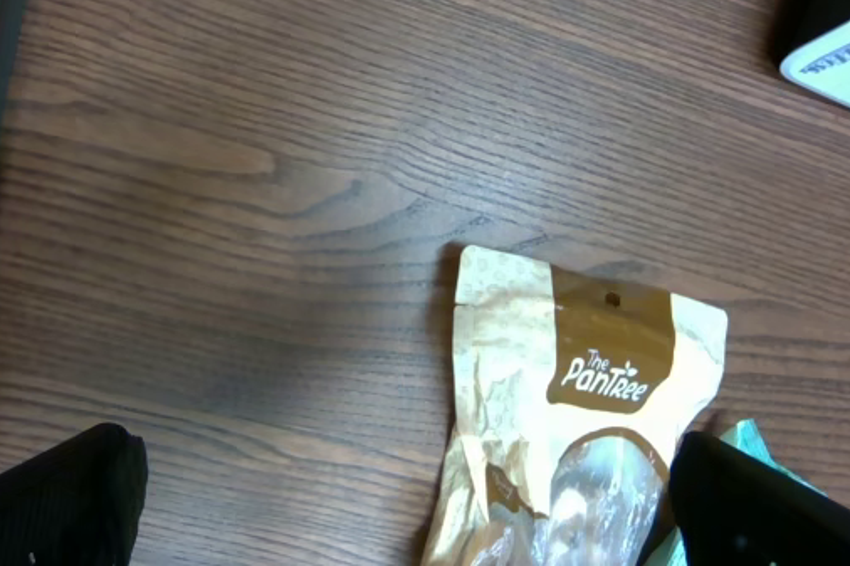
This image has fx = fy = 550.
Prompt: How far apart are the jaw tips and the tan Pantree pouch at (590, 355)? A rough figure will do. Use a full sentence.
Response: The tan Pantree pouch at (590, 355) is located 0.16 meters from the end effector's fingertips.

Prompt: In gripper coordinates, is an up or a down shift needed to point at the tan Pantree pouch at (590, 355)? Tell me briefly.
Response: Shift down.

